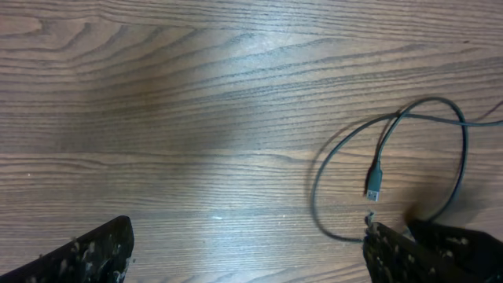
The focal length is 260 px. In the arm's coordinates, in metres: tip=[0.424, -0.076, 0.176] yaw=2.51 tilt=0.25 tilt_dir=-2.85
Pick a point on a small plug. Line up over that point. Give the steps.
Small plug: at (374, 177)
Where the gripper would land: (225, 129)
Gap right in the picture ~ 0.180 m
Gap up in the picture ~ -0.062 m
Picture right, in the arm's axes = (cos(yaw), sin(yaw)) = (cos(2.51), sin(2.51)) = (-0.807, 0.590)
Picture up, in the arm's axes = (-sin(yaw), cos(yaw)) = (-0.590, -0.807)
Move = gap right * picture right + gap up * picture up = 0.180 * (-0.807, 0.590) + (-0.062) * (-0.590, -0.807) = (-0.109, 0.156) m
New position = tip + move = (0.424, -0.076) + (-0.109, 0.156) = (0.315, 0.080) m
Distance to move = sqrt((-0.109)**2 + 0.156**2) = 0.190 m
Lined up to begin with (within 0.02 m)? 0.190 >= 0.02, so no
